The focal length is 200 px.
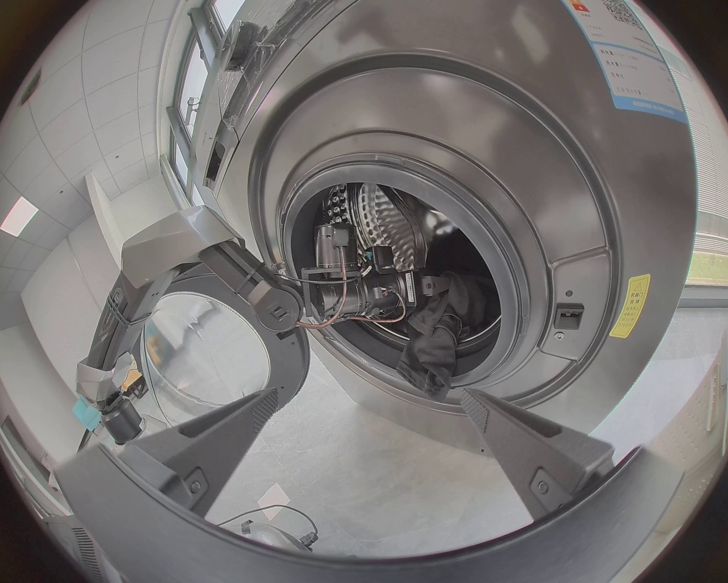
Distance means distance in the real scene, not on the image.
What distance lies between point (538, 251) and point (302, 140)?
20.5 centimetres

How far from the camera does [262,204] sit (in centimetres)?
24.0

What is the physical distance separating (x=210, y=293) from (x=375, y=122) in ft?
1.146

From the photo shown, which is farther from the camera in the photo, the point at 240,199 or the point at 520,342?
the point at 240,199

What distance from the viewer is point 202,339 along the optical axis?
28.8 cm

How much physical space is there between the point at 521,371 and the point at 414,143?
0.224 meters

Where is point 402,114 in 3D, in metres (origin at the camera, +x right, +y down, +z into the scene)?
(0.024, -0.111, 0.096)

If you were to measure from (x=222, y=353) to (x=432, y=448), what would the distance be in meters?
0.537

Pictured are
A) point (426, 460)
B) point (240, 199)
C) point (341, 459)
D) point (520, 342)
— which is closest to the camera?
point (520, 342)

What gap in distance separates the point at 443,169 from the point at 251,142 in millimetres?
207

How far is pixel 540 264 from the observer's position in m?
0.105

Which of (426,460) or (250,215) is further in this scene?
(426,460)

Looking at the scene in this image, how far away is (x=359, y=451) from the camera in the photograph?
0.475 m

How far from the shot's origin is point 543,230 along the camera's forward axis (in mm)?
92

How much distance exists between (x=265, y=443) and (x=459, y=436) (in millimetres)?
689

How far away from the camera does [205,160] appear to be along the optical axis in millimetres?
238

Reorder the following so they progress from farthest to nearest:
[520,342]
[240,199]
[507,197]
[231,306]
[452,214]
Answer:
[231,306] > [240,199] > [520,342] > [452,214] > [507,197]

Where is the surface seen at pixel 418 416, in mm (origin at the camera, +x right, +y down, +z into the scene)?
(116, 272, 378)

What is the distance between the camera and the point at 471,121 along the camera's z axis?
79 millimetres

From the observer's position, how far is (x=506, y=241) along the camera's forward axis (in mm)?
111

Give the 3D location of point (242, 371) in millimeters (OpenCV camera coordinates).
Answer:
(-236, 154, 326)

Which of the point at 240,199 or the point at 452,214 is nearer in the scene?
the point at 452,214

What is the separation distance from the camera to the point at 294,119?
0.435 feet
